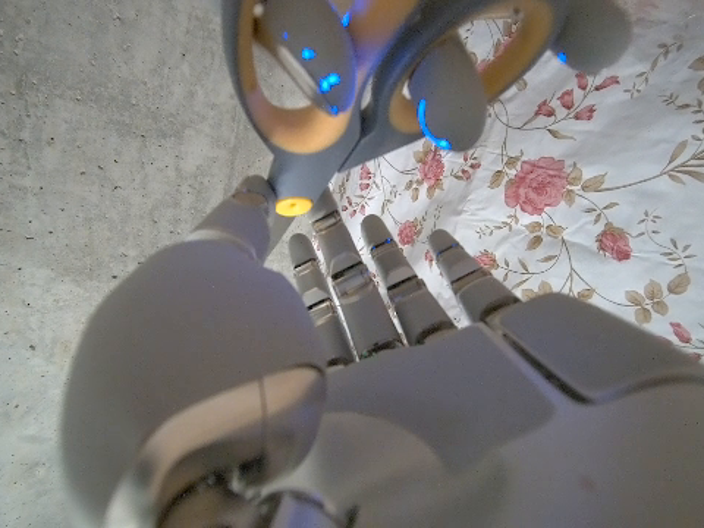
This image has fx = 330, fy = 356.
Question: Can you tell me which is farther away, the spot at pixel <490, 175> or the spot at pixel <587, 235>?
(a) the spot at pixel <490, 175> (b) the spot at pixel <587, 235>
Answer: a

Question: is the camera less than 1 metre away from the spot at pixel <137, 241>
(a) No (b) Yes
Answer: b

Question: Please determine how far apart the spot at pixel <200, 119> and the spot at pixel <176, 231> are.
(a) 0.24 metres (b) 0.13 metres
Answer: a

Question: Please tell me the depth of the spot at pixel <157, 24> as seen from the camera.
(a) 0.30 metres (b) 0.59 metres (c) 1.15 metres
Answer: b

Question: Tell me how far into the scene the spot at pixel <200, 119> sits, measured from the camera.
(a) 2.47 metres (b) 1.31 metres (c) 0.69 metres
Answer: c

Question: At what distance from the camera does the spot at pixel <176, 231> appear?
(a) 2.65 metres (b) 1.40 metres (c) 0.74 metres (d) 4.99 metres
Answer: c

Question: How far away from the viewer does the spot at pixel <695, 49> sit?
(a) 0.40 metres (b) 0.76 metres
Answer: a

